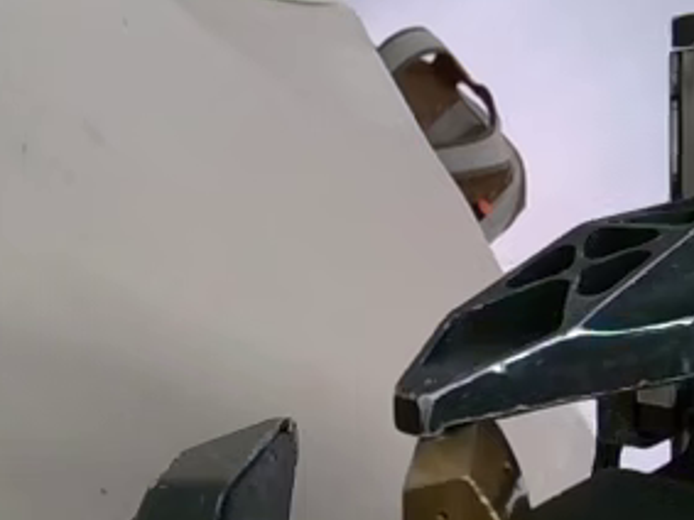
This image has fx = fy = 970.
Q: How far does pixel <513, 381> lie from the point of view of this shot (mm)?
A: 102
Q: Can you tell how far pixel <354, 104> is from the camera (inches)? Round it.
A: 23
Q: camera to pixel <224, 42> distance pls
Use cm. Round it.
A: 47
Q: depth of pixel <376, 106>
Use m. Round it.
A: 0.62
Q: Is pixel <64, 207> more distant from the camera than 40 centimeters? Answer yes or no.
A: no
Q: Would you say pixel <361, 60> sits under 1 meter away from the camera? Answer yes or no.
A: yes
